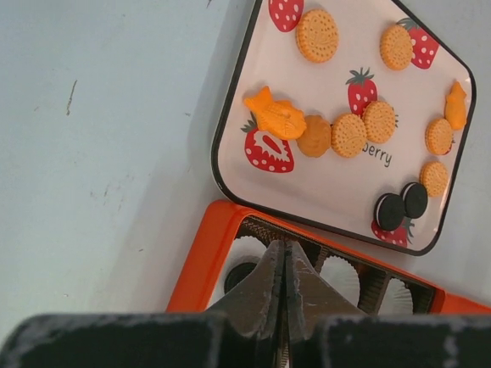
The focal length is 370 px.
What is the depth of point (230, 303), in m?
0.083
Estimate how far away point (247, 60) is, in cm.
31.7
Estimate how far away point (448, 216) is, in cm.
54.1
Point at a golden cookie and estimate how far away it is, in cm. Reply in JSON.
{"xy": [317, 33], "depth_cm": 34.7}
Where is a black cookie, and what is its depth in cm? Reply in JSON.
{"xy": [390, 203], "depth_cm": 44.1}
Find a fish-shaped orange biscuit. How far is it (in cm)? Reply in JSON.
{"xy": [280, 118], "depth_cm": 33.0}
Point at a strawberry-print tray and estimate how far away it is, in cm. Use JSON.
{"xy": [320, 191], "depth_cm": 39.0}
